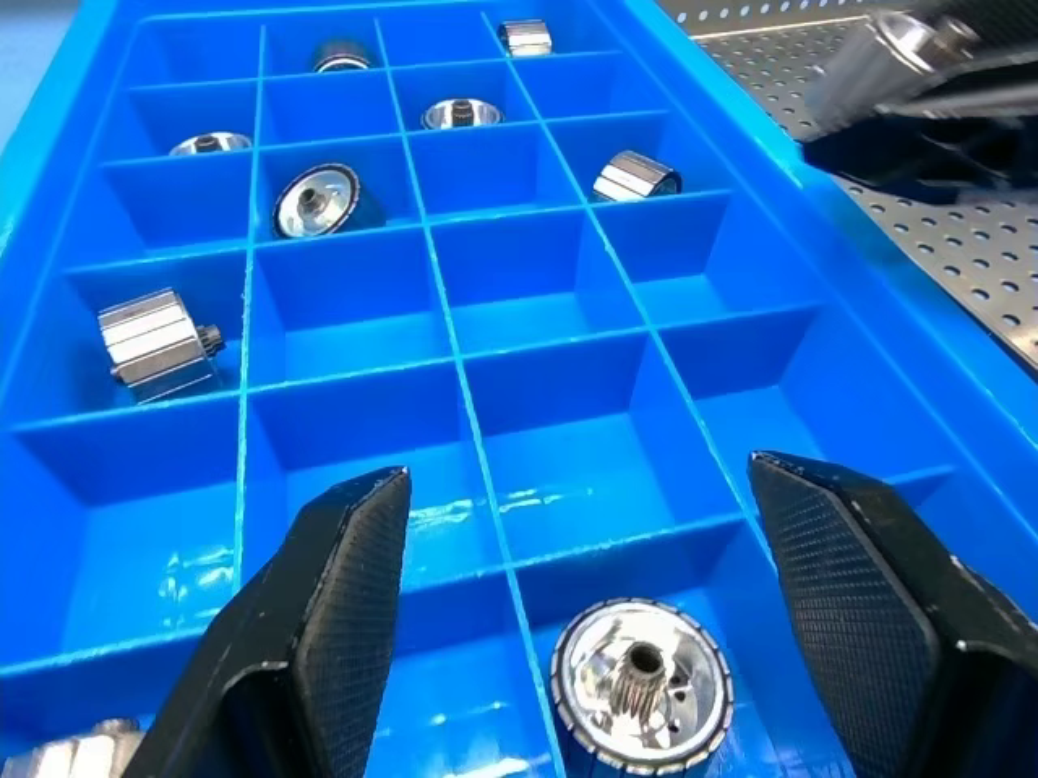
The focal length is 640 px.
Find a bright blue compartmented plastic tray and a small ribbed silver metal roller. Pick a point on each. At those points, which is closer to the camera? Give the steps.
Bright blue compartmented plastic tray: pixel (574, 363), depth: about 18.4 cm
Small ribbed silver metal roller: pixel (633, 177), depth: about 22.8 cm
Comparison: 18.4 < 22.8
Closer to the camera: bright blue compartmented plastic tray
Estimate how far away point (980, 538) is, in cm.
13.4
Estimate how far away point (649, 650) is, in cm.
13.3
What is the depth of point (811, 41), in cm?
50.4
